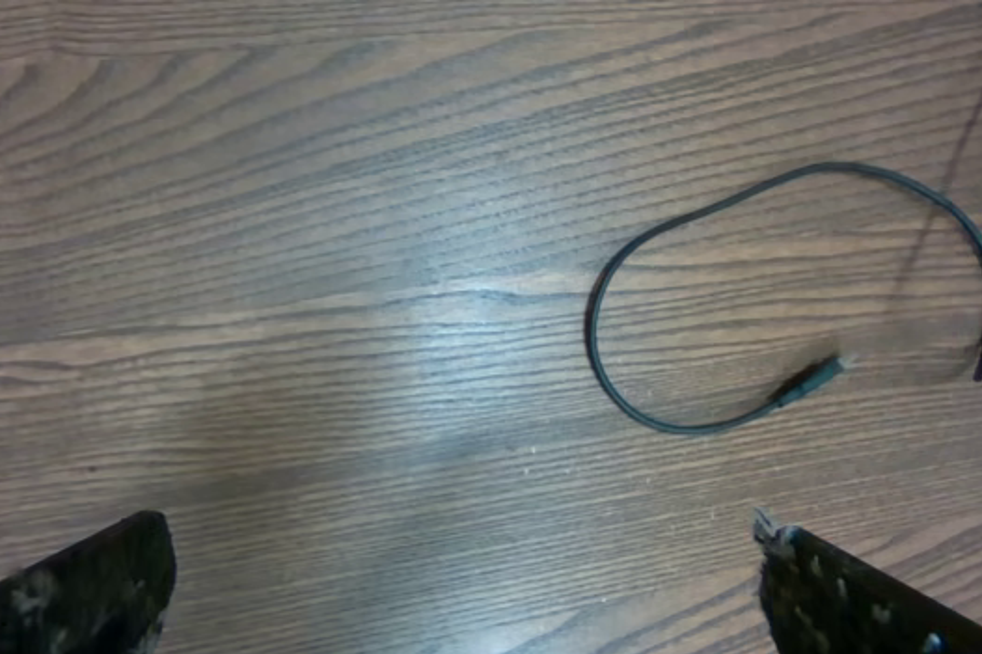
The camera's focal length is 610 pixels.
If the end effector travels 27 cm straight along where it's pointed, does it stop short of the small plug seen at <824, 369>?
No.
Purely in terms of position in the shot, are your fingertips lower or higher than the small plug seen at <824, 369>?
In the shot, the fingertips appear lower than the small plug seen at <824, 369>.
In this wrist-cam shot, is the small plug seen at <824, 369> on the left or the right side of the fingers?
Right, judging by the image.
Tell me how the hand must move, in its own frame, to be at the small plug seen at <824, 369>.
Shift 18.1 cm right, 8.1 cm down and 20.3 cm forward.
